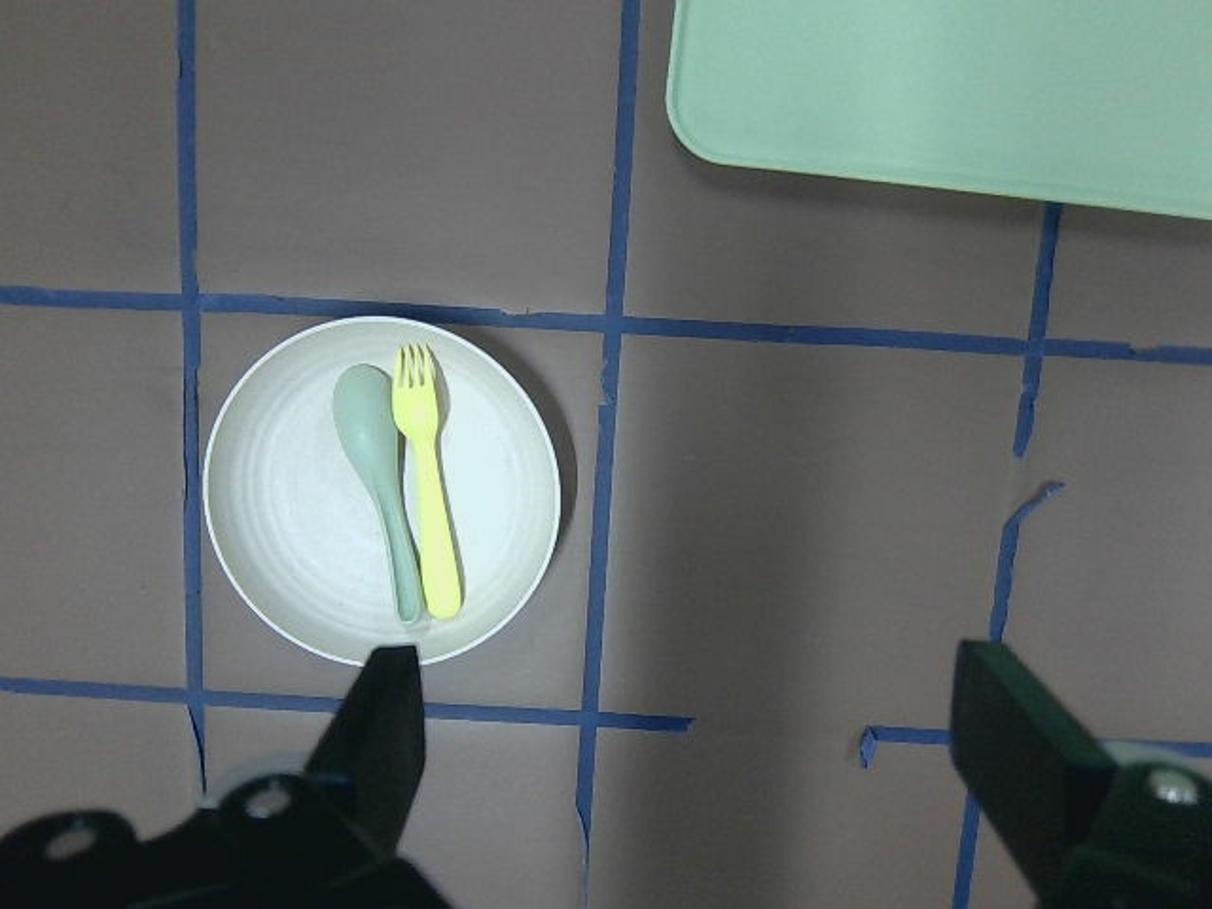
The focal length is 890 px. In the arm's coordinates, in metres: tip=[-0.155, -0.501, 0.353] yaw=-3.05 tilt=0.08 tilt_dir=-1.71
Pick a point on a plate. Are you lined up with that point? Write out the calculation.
Plate: at (286, 514)
Where the gripper would land: (645, 440)
Gap right in the picture ≈ -0.208 m
Gap up in the picture ≈ -0.039 m
Picture right, in the arm's axes = (cos(yaw), sin(yaw)) = (cos(-3.05), sin(-3.05)) = (-0.996, -0.091)
Picture up, in the arm's axes = (-sin(yaw), cos(yaw)) = (0.091, -0.996)
Move = gap right * picture right + gap up * picture up = -0.208 * (-0.996, -0.091) + (-0.039) * (0.091, -0.996) = (0.204, 0.058) m
Goal = tip + move = (-0.155, -0.501) + (0.204, 0.058) = (0.049, -0.443) m
Length of the move = sqrt(0.204^2 + 0.058^2) = 0.212 m
Lined up (within 0.02 m)? 0.212 >= 0.02, so no
